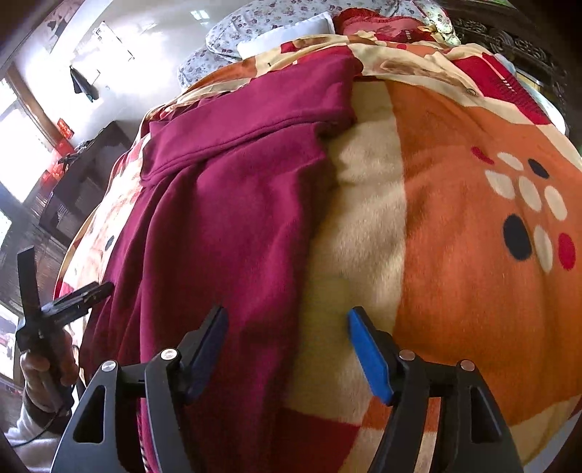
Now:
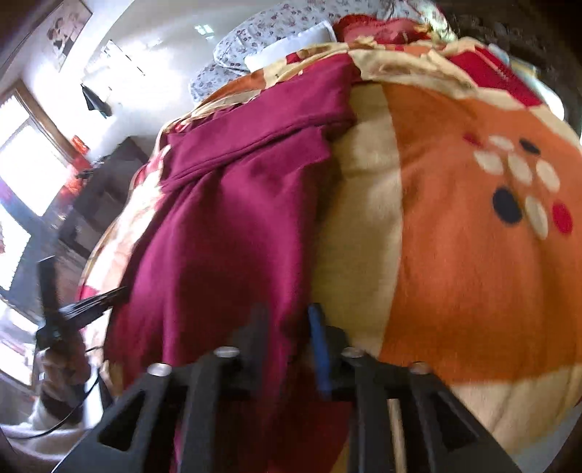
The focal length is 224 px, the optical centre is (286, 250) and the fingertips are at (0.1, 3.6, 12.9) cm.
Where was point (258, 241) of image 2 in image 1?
[243, 246]
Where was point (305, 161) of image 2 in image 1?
[298, 160]
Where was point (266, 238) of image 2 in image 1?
[252, 244]
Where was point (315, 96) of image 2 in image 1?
[311, 89]
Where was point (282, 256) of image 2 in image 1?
[269, 265]
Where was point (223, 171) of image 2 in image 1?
[206, 165]
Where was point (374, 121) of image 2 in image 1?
[376, 123]
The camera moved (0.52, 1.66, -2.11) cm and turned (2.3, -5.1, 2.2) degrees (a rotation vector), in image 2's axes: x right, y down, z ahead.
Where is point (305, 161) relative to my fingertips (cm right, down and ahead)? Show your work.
Same point in image 1: (298, 160)
Lens distortion: too large to triangulate
Estimated depth ≈ 20.2 cm
Right of the camera ≈ 1.8 cm
Down from the camera ≈ -8.6 cm
From the fingertips = (right, down, depth) - fingertips = (1.8, -8.6, 20.2) - (0.1, 3.6, 12.9) = (1.7, -12.2, 7.3) cm
Would closing now pinch that exact spot? no
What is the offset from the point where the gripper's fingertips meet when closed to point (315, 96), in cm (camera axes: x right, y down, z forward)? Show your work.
Same point in image 1: (311, 89)
Lens distortion: too large to triangulate
Estimated depth ≈ 20.9 cm
Right of the camera ≈ 3.3 cm
Down from the camera ≈ -17.6 cm
From the fingertips = (right, down, depth) - fingertips = (3.3, -17.6, 20.9) - (0.1, 3.6, 12.9) = (3.2, -21.2, 8.0) cm
Would closing now pinch that exact spot? no
